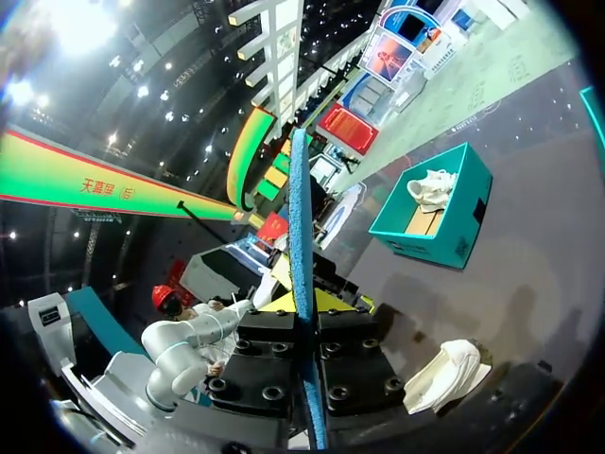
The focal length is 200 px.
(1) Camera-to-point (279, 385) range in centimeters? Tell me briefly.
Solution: Roughly 5.2 cm from the viewpoint.
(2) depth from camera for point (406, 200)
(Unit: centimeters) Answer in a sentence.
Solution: That's 73.1 cm.
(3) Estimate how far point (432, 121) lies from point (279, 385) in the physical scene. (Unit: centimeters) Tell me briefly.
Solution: About 417.7 cm, straight-line.
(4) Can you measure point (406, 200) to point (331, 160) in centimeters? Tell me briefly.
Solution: Straight line: 723.9 cm.
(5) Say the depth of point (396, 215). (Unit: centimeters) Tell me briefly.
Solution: Approximately 72.5 cm.
